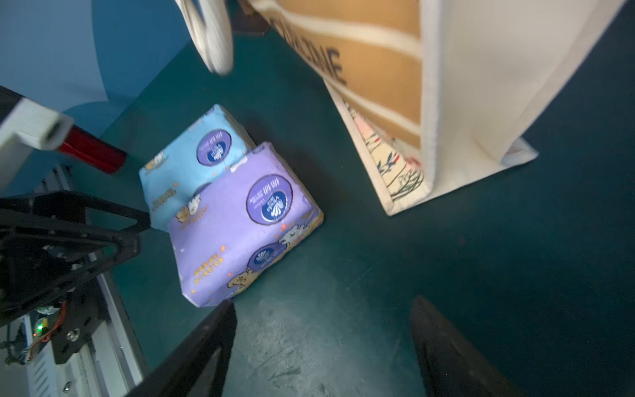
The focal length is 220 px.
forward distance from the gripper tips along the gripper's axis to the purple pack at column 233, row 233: 4 inches
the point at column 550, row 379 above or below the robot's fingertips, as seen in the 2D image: Below
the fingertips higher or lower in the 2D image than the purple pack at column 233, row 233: Lower
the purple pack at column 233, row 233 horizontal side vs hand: Left
